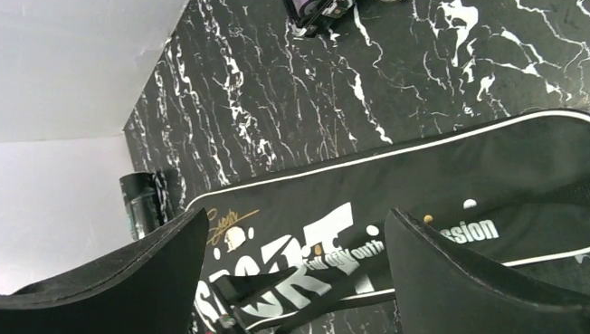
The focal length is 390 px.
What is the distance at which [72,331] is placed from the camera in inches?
2.47

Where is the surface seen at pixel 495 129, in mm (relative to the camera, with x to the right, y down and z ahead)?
(157, -29, 303)

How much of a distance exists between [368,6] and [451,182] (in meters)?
0.200

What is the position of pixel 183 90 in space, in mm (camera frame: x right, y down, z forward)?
(-211, -144, 742)

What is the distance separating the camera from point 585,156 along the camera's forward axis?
0.251 m

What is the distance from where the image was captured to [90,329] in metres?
0.068

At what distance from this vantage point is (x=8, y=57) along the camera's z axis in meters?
0.690

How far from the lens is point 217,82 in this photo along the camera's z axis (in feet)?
2.110

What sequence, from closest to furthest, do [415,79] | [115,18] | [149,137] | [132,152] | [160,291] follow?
[160,291] < [415,79] < [115,18] < [149,137] < [132,152]

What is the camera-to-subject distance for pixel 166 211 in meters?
0.864

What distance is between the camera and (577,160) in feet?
0.838

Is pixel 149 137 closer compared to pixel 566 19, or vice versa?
pixel 566 19

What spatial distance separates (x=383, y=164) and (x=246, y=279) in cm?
17.6

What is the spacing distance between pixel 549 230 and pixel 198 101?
0.576m

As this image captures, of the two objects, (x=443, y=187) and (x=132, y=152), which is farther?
(x=132, y=152)

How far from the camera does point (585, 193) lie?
0.250 meters

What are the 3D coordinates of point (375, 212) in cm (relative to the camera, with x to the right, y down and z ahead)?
(8.0, 4.5, 38.9)

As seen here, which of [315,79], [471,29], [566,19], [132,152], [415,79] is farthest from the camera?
[132,152]

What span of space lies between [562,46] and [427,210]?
16.2 cm

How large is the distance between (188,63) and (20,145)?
0.517 m

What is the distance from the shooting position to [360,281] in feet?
1.406

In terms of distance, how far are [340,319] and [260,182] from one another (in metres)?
0.211

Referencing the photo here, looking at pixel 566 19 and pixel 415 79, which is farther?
pixel 415 79
